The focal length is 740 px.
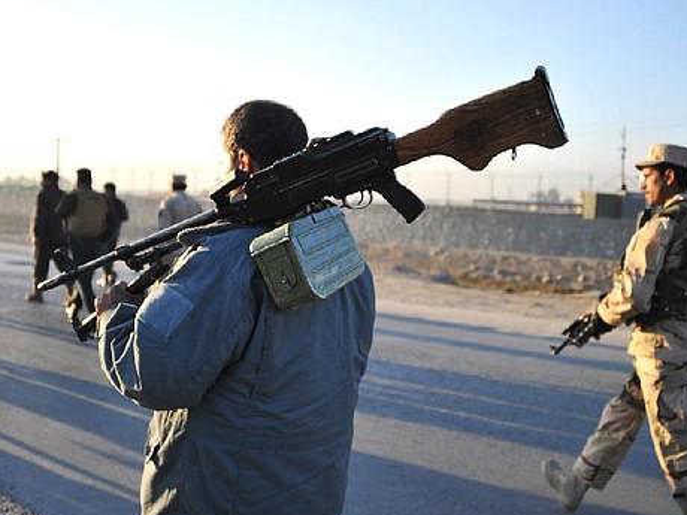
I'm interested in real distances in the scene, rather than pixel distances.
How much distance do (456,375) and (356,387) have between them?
4.81m

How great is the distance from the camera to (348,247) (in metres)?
1.88

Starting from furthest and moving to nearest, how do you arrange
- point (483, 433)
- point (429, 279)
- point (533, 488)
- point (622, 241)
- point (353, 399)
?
point (622, 241)
point (429, 279)
point (483, 433)
point (533, 488)
point (353, 399)

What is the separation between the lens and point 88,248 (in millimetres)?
9110

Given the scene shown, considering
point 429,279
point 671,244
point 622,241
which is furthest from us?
point 622,241

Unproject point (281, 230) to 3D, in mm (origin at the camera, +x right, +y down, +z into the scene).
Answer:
(-145, -63, 1729)

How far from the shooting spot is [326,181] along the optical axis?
6.29ft

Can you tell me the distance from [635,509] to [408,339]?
14.3ft

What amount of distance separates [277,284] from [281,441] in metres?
0.42

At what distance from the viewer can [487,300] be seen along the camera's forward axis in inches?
481

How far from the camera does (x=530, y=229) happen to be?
31.8 m

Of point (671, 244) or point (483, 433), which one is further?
point (483, 433)

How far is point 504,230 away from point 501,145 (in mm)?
31185

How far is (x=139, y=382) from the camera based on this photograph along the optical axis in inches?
68.1

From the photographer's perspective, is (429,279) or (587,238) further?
(587,238)

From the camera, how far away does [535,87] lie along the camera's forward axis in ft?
6.31

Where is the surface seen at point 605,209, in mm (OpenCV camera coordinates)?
(10923, -1997, 31015)

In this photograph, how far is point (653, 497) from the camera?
13.9 ft

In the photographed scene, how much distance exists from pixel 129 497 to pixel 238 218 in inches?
101

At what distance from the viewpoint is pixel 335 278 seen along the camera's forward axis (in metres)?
1.81

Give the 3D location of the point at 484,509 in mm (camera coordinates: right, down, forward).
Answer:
(749, 1339, 3966)

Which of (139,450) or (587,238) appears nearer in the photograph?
(139,450)

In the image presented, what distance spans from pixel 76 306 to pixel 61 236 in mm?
8133
